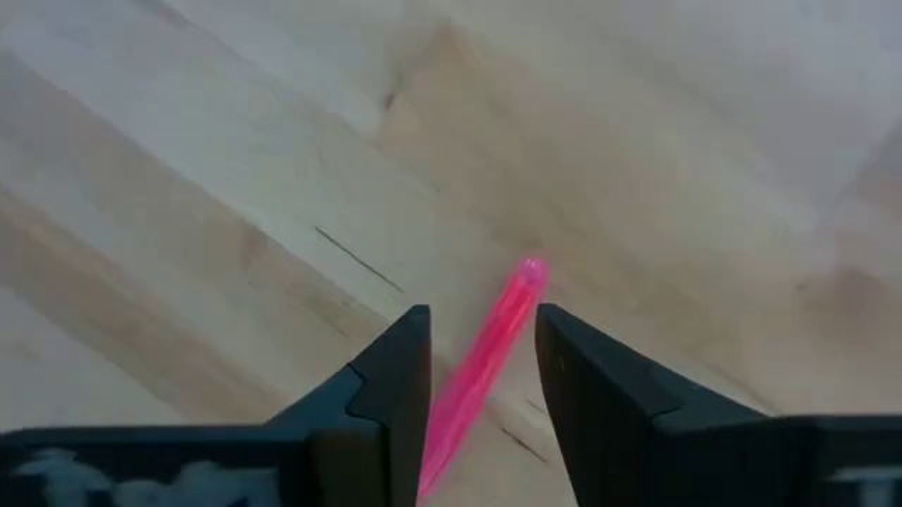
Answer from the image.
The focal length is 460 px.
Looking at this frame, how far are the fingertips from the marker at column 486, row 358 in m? 0.039 metres
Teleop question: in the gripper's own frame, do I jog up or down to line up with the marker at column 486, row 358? down
